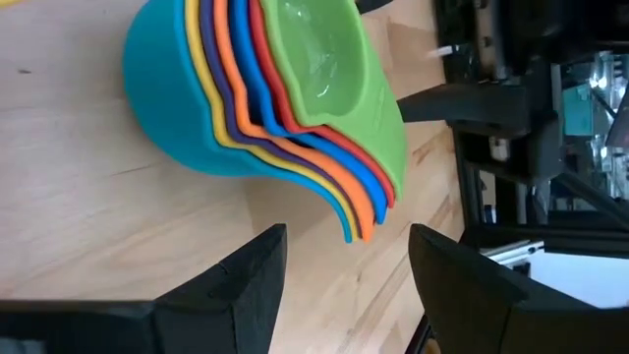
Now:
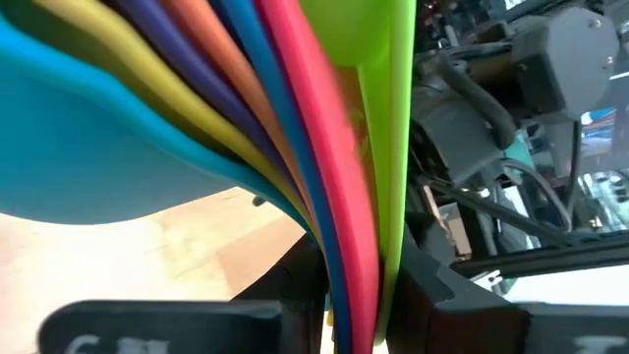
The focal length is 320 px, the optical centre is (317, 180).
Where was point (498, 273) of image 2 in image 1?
[541, 246]
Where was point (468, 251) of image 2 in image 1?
[493, 209]
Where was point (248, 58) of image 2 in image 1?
moved
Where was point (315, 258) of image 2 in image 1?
on the gripper
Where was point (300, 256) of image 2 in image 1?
on the gripper
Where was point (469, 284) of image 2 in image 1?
on the gripper
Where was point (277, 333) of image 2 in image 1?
on the gripper
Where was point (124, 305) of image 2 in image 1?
on the gripper
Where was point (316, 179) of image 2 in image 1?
moved
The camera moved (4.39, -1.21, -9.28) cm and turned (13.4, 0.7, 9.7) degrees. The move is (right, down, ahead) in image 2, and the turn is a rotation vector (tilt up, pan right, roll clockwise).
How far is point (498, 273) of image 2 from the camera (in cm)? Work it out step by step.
Same point in image 1: (541, 246)
Lens distortion: small
Corrected for the turn = (541, 246) rotated by (-13.4, -0.7, -9.7) degrees = (564, 286)
Parallax in x = 564 − 498 = 66 px
Pixels from centre = 564 − 317 = 247 px
Depth = (focal length × move right − pixels from centre × move ahead) ÷ parallax = (320 × 4.39 − 247 × (-9.28)) ÷ 66 = (1404.8 − (-2292.16)) ÷ 66 = 3696.96 ÷ 66 = 56.0 cm
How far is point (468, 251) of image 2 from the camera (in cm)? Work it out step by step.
Same point in image 1: (493, 209)
Lens distortion: small
Corrected for the turn = (493, 209) rotated by (-13.4, -0.7, -9.7) degrees = (504, 255)
Parallax in x = 504 − 468 = 36 px
Pixels from centre = 504 − 317 = 187 px
Depth = (focal length × move right − pixels from centre × move ahead) ÷ parallax = (320 × 4.39 − 187 × (-9.28)) ÷ 36 = (1404.8 − (-1735.36)) ÷ 36 = 3140.16 ÷ 36 = 87.2 cm
